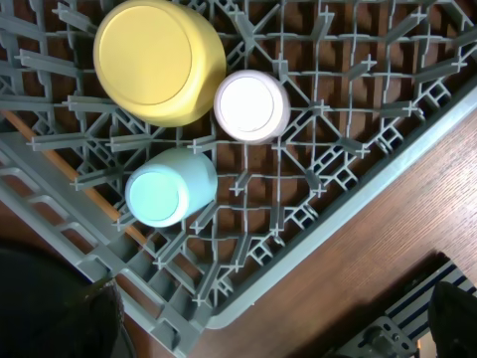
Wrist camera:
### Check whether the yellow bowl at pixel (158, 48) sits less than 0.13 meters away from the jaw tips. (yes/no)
no

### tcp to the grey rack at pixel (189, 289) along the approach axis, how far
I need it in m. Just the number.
0.232

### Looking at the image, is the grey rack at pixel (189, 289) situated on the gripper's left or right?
left

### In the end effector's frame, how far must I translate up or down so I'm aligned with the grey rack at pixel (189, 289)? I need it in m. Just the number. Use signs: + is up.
-0.219

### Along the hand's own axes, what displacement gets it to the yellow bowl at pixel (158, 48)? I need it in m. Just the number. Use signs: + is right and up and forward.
[-0.099, 0.058, 0.220]

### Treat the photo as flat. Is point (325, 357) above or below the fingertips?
below

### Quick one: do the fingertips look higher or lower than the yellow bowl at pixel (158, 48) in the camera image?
lower

